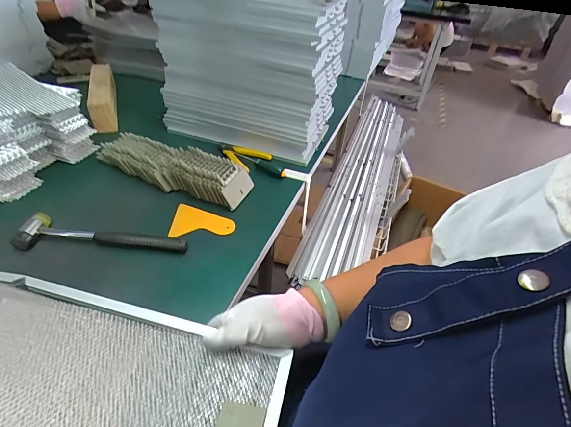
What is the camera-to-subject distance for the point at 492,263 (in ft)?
0.711

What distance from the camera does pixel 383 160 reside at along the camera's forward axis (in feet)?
3.644

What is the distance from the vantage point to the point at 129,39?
0.956 m

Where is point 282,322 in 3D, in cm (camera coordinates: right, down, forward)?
(-0.3, 11.1, 34.6)

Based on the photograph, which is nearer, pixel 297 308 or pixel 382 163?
pixel 297 308

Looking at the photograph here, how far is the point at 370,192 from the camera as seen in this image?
964 millimetres

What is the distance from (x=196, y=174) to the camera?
0.582 meters

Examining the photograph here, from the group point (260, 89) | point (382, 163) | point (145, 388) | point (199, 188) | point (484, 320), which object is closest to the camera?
point (484, 320)

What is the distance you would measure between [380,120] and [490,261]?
1.184 metres

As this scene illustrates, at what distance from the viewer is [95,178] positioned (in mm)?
608

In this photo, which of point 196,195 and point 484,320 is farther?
point 196,195

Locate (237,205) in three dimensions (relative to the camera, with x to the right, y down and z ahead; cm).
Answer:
(-8.3, -1.4, 58.2)

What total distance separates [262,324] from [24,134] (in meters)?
0.588

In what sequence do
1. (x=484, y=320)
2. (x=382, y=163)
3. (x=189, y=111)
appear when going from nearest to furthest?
(x=484, y=320) < (x=189, y=111) < (x=382, y=163)

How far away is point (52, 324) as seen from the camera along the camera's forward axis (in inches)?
14.30

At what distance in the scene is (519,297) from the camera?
7.37 inches

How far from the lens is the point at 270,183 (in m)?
0.656

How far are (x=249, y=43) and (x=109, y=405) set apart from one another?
617 mm

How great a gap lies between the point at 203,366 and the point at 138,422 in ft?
0.232

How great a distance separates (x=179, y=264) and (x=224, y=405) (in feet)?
0.765

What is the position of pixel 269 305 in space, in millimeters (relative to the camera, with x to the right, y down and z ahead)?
(-18, 98, 361)

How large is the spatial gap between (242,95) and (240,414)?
0.574 meters
